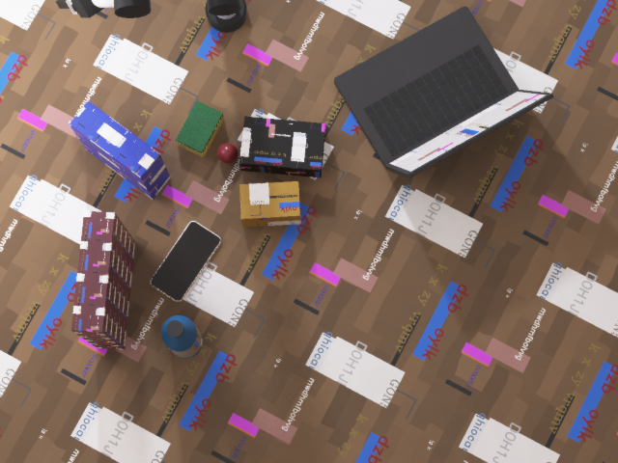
Query: What's the as-the-crow-flies distance from the box at <282, 147> to the laptop at <434, 94> in metres? Round it.
Result: 0.3 m
Query: What's the as-the-crow-flies distance from pixel <489, 95> to the ball at <227, 152> in metres? Round it.
Result: 0.5 m
Query: What's the as-the-crow-flies distance from pixel <131, 294> to pixel <181, 284> in metres? Round it.
Result: 0.1 m
Query: What's the as-the-crow-flies distance from pixel <174, 339> to pixel <200, 234> in metres? Round it.
Result: 0.3 m
Query: What's the as-the-crow-flies distance from pixel <231, 12> to pixel <194, 278> in metres? Round it.
Result: 0.5 m
Query: depth from camera for the box at <282, 147>
I need it in metres. Round it.
Result: 2.7 m
Query: the depth at the laptop at <434, 94> in metres? Round it.
Result: 2.8 m
Query: Estimate how far from the lens the ball at <227, 152> is. I need it in metres. Round it.
Result: 2.7 m
